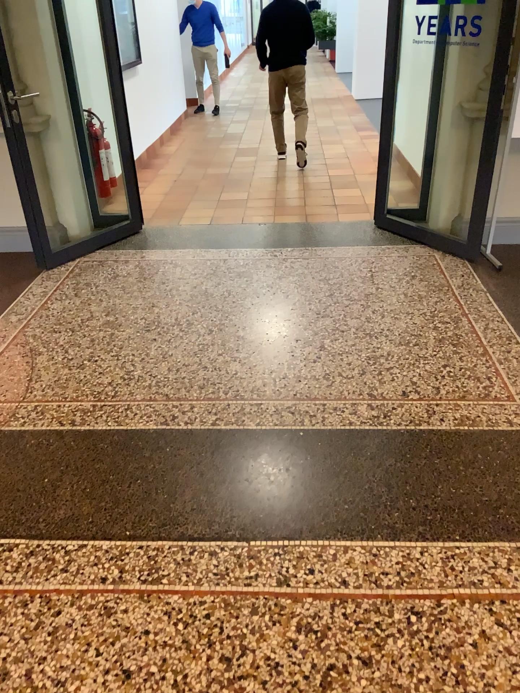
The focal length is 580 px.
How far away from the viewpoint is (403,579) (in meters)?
1.66

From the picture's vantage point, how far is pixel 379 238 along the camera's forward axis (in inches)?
163

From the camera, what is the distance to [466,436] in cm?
220

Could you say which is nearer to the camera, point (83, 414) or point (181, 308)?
point (83, 414)

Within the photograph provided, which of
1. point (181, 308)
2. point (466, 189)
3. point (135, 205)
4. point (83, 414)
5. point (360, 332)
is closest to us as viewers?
point (83, 414)

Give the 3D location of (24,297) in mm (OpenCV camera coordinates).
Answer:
(-1416, -249, 3480)

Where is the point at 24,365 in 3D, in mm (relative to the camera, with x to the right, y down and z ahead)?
(-1129, 128, 2775)

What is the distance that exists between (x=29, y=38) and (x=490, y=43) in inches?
107

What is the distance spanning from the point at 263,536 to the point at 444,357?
1354 mm

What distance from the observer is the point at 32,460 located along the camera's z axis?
217 cm

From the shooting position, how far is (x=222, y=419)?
2348mm

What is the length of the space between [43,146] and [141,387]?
87.0 inches

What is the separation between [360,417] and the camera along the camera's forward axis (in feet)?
7.64

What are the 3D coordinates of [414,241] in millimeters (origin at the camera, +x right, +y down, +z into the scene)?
(1089, -687, 4035)

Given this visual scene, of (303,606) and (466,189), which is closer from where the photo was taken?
(303,606)

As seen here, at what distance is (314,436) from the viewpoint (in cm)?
225

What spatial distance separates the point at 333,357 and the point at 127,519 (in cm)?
127

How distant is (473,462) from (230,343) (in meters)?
1.30

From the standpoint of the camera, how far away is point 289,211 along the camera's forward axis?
4.68m

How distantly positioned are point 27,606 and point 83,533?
0.87 feet

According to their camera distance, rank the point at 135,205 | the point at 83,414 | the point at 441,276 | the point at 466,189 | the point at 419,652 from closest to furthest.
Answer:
the point at 419,652 → the point at 83,414 → the point at 441,276 → the point at 466,189 → the point at 135,205

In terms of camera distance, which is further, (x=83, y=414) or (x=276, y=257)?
(x=276, y=257)

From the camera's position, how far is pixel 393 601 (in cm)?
160
